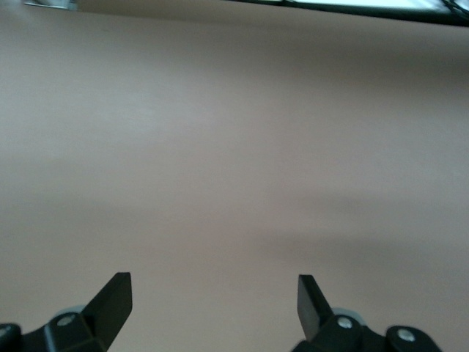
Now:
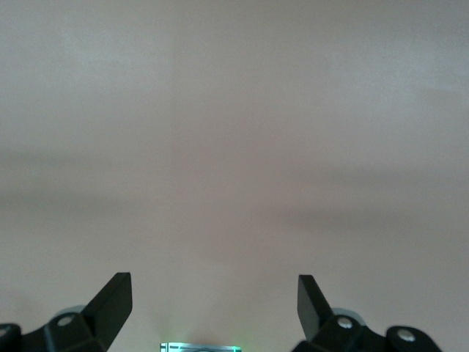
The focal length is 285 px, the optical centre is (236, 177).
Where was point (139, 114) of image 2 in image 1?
[233, 231]
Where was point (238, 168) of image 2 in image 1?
[336, 296]
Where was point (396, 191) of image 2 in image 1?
out of view
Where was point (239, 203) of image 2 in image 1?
hidden
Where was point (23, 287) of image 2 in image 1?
out of view
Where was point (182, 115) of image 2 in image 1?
[280, 235]
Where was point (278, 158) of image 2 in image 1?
[383, 289]
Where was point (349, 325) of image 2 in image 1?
on the gripper
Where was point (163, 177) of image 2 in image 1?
[251, 299]
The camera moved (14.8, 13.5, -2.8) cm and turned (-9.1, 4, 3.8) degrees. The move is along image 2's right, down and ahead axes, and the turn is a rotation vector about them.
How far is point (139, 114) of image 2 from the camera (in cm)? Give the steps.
Match in image 1: (233, 231)
Lens distortion: small
With the camera's turn undone = (233, 231) rotated by (9.1, -4, -3.8) degrees = (215, 186)
Parallax in x = 215 - 139 = 76 px
Pixels from centre = 215 - 236 = -21 px
Depth = (focal length · move right - pixels from centre · move ahead) / parallax = (285 · 14.8 - (-21) · (-2.8)) / 76 = (4218 - 58.8) / 76 = 4159.2 / 76 = 54.7 cm
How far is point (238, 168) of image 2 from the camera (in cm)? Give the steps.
Match in image 1: (336, 296)
Lens distortion: small
With the camera's turn undone = (336, 296) rotated by (9.1, -4, -3.8) degrees = (316, 238)
Parallax in x = 316 - 238 = 78 px
Pixels from centre = 316 - 236 = 80 px
Depth = (focal length · move right - pixels from centre · move ahead) / parallax = (285 · 14.8 - 80 · (-2.8)) / 78 = (4218 - (-224)) / 78 = 4442 / 78 = 56.9 cm
